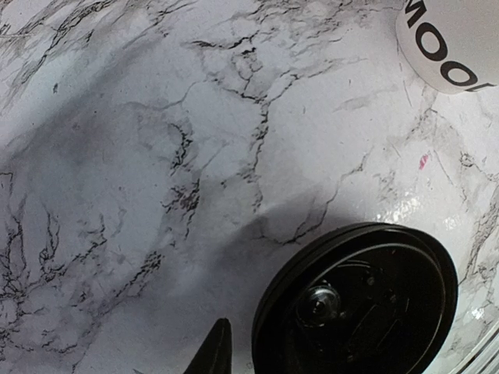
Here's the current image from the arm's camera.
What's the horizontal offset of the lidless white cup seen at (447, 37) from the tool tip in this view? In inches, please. 3.2 in right
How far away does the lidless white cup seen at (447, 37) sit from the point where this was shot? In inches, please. 3.1 in
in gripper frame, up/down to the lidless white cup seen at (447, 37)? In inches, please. 4.5 in up
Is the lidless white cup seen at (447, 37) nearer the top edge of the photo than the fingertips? yes
